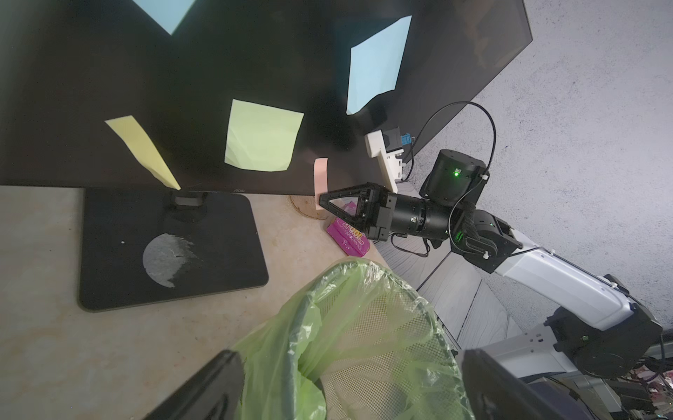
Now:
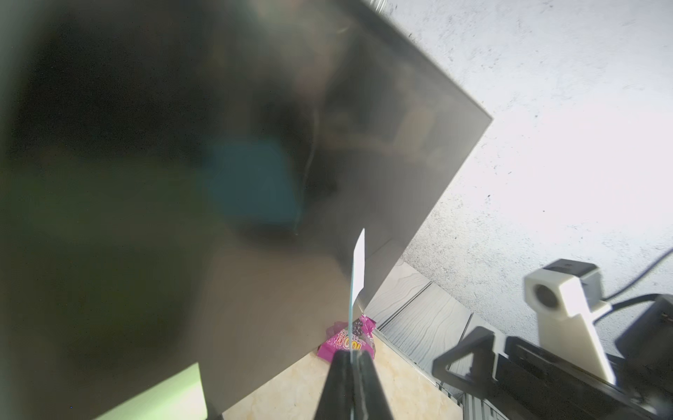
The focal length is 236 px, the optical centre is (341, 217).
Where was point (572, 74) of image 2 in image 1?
[621, 49]
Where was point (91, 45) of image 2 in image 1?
out of view
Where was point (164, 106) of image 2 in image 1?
out of view
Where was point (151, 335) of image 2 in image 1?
[308, 54]
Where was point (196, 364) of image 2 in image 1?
[302, 111]
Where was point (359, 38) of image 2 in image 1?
out of view
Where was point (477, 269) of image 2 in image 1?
hidden
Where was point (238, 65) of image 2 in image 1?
out of view
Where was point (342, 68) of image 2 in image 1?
out of view
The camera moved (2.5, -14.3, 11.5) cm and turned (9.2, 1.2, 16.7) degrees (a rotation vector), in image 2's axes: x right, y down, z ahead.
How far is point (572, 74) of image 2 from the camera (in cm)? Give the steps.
Same point in image 1: (621, 49)
Lens distortion: small, but non-square pixels can throw off triangulation
Depth ≈ 44.4 cm
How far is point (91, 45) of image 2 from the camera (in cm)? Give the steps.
Same point in image 1: out of view, so can't triangulate
Depth ≈ 5.3 cm
